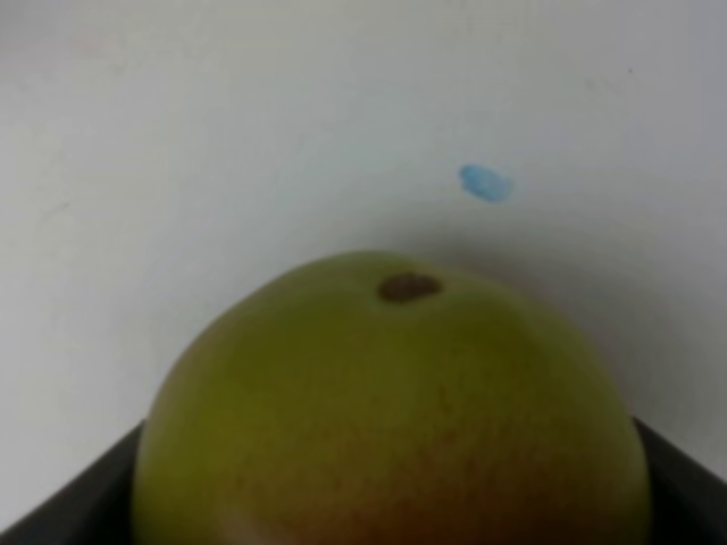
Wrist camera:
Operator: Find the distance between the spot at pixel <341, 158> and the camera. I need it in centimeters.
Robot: approximately 14.1 cm
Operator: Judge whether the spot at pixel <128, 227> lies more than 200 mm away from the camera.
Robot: no
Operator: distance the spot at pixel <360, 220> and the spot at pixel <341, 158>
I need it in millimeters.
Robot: approximately 13 mm
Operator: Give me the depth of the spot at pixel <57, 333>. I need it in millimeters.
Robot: approximately 151 mm
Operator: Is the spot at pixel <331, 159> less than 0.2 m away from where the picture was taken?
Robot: yes
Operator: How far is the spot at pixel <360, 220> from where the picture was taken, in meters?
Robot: approximately 0.143 m
